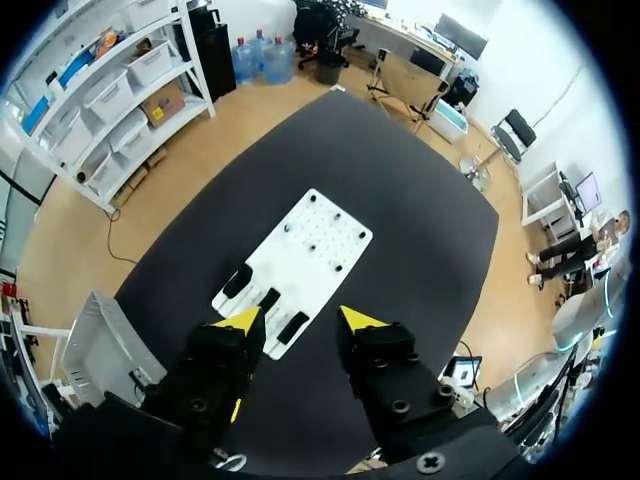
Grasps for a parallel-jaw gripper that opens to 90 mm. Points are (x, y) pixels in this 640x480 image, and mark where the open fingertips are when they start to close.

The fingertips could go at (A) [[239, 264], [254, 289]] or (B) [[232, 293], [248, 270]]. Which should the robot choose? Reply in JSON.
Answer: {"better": "A", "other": "too_narrow"}

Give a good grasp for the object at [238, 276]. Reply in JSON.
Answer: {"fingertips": [[231, 273], [250, 291]]}

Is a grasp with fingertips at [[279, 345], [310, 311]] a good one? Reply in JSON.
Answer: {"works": true}

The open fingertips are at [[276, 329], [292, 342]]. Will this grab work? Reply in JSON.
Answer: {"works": true}

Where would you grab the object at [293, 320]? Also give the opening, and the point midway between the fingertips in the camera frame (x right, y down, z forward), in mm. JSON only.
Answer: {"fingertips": [[283, 319], [302, 333]], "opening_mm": 42, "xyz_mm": [-25, 159, 336]}

